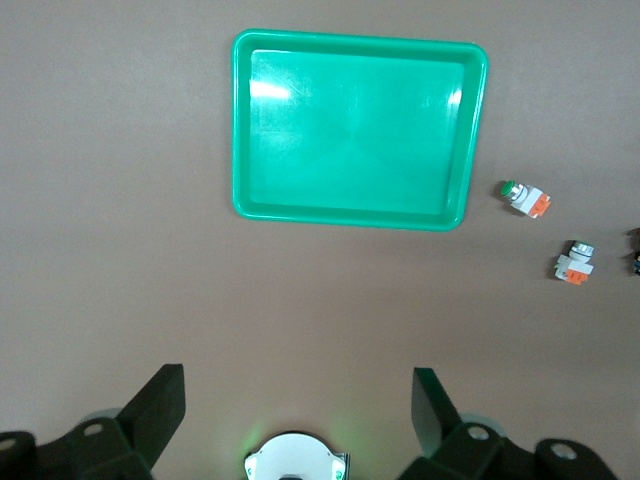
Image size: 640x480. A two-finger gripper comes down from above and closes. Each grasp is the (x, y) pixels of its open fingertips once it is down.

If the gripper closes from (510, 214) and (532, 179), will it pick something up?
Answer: Yes

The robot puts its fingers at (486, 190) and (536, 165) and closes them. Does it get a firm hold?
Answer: No

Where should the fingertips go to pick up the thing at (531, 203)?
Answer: [[509, 213], [532, 179]]

